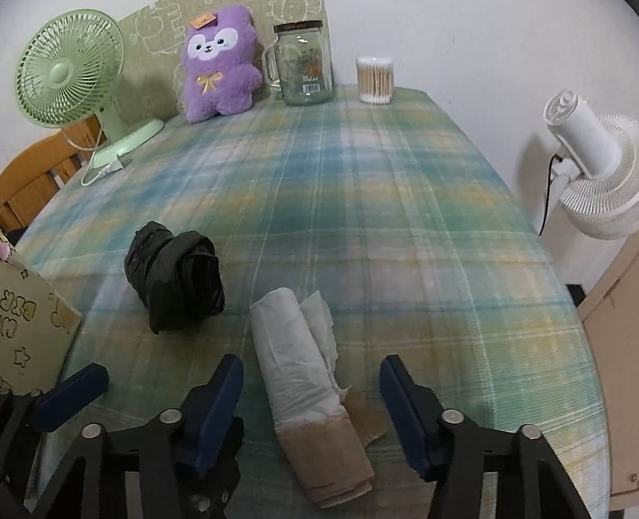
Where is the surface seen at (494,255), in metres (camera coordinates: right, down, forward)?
(0.113, -0.006, 0.160)

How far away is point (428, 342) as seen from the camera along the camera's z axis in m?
0.126

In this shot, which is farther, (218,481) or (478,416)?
(478,416)

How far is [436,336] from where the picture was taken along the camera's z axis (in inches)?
5.02

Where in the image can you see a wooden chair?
(33, 189)

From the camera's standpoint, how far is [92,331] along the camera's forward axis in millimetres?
148

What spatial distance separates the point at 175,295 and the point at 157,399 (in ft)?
0.189

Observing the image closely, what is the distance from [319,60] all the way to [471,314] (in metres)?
0.399

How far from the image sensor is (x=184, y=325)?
5.27 inches

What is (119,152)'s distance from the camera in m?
0.395

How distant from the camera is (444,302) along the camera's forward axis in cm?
14.0

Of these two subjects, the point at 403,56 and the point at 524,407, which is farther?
the point at 403,56

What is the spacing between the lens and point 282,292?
0.423 feet

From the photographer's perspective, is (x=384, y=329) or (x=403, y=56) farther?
(x=403, y=56)

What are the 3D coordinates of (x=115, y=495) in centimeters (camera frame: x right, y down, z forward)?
(-5.5, 6.1, 4.0)

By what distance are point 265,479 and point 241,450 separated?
0.056 ft

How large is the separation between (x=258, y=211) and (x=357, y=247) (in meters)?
0.083

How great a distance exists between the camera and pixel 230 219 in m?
0.206
